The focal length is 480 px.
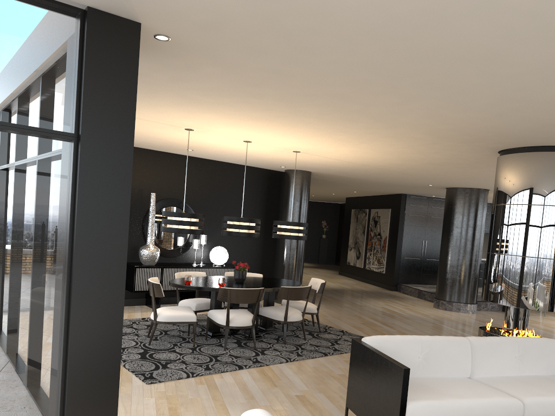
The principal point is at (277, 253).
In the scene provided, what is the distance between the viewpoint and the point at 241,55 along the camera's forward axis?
3195mm

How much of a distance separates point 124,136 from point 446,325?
760 centimetres

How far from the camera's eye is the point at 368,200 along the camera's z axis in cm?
1516

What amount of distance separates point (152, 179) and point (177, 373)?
4413 millimetres

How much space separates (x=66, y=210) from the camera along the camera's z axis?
2.75 metres

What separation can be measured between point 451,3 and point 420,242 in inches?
462

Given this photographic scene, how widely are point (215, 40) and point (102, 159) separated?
103cm

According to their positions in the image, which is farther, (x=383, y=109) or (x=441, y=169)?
(x=441, y=169)

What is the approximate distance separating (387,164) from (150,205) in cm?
396

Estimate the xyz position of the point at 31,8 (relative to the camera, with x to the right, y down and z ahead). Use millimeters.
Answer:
(-1312, -1307, 2553)

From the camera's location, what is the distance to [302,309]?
7231 mm

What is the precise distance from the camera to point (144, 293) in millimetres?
8473

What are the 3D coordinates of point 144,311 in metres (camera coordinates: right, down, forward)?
(-2.20, 0.96, 7.94)

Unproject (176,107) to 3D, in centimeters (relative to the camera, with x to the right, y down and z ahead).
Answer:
(-104, -150, 490)

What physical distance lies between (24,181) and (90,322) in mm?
863

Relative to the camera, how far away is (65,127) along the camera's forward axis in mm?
2708

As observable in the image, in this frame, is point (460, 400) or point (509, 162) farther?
point (509, 162)

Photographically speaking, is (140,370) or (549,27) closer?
(549,27)

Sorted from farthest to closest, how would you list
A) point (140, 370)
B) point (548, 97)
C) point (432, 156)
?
point (432, 156) → point (140, 370) → point (548, 97)

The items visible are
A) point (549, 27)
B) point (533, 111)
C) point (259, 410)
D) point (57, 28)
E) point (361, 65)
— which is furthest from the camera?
point (533, 111)

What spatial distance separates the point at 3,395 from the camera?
2.66 meters

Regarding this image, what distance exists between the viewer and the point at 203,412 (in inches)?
159

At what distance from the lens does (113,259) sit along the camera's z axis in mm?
2822
